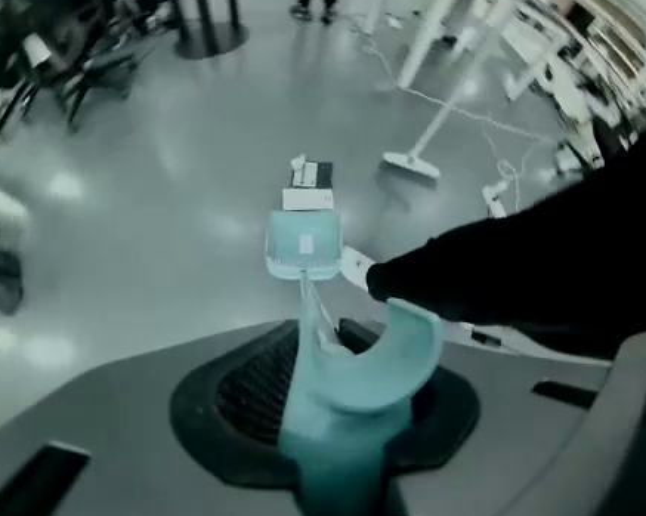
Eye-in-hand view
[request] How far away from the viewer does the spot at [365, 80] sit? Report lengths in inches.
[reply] 43.0 in
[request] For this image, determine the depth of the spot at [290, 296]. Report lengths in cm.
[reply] 84.3 cm
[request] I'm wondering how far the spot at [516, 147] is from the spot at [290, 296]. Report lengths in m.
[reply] 1.751 m
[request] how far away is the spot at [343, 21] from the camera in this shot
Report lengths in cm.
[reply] 124.4 cm
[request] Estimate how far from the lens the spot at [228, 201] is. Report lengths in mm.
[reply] 876 mm
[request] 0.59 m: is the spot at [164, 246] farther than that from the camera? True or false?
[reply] true
